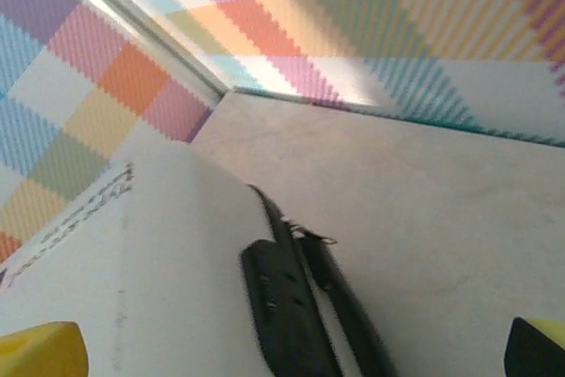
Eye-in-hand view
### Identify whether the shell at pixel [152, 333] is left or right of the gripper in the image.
Looks like left.

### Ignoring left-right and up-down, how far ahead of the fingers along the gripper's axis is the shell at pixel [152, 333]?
Roughly 6.7 centimetres ahead of the tips.

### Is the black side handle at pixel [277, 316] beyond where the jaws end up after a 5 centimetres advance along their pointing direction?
Yes

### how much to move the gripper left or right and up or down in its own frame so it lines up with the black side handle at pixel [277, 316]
The sideways and vertical offset from the gripper's axis to the black side handle at pixel [277, 316] is 0.7 centimetres left and 8.2 centimetres down.

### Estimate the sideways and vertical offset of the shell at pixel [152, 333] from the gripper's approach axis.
The in-plane displacement from the gripper axis to the shell at pixel [152, 333] amounts to 5.5 centimetres left and 6.6 centimetres down.

